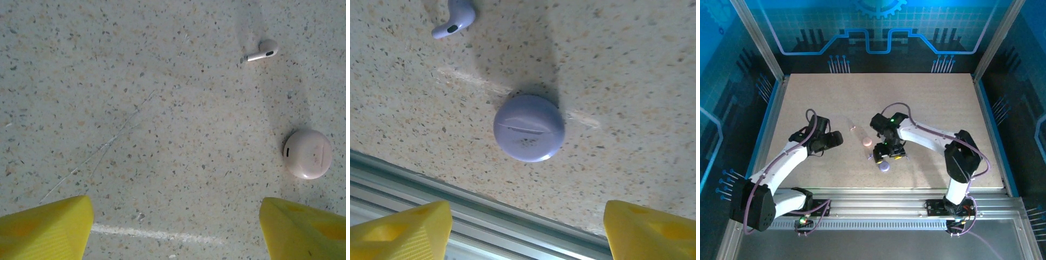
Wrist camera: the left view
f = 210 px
Ignore everything else; how wide is the pink case at pixel (307, 152)? Answer: about 4.8 centimetres
